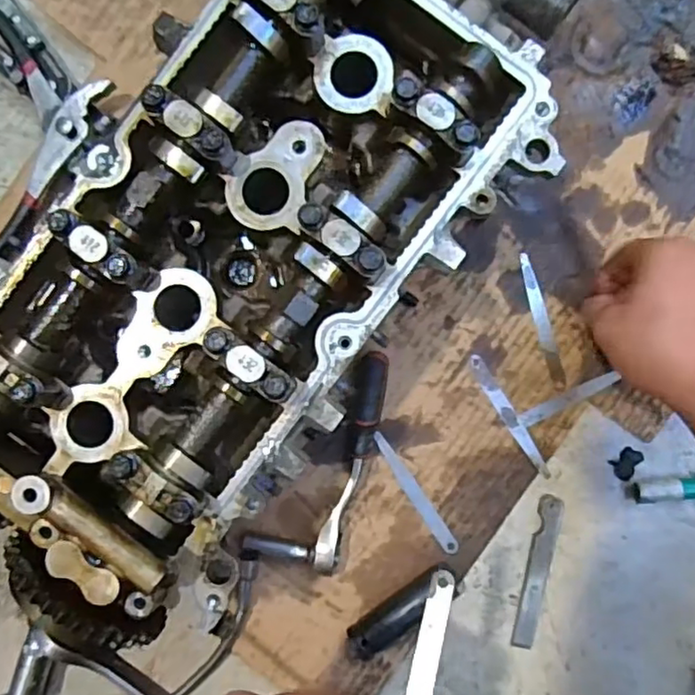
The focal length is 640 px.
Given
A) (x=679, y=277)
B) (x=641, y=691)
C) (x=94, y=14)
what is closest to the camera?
(x=679, y=277)

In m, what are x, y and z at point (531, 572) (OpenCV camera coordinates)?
(0.127, 0.158, 0.433)

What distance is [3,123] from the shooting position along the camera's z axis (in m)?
0.484

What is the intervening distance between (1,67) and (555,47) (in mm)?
398

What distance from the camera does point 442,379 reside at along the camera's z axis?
17.45 inches

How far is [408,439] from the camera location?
1.442 feet

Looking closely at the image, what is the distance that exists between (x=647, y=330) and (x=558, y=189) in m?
0.157

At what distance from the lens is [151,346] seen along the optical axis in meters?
0.330

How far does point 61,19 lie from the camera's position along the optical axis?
467 mm

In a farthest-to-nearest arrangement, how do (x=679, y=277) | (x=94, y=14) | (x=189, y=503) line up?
(x=94, y=14) > (x=679, y=277) > (x=189, y=503)

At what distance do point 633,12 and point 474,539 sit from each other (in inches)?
15.30

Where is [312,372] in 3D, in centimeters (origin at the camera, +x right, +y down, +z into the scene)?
(-1.8, 1.5, 32.7)

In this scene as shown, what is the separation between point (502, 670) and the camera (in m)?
0.424

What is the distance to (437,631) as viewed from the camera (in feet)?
0.886

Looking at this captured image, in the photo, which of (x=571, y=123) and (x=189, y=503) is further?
(x=571, y=123)

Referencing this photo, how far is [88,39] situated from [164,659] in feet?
1.467

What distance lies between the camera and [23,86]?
1.528 feet

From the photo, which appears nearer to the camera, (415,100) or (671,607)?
(415,100)

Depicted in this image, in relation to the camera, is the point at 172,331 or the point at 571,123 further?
the point at 571,123

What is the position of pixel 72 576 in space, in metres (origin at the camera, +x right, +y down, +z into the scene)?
(-0.126, 0.106, 0.282)

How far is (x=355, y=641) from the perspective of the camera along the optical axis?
1.330 feet

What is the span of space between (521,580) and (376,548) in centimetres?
10.2

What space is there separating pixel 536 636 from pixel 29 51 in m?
0.547
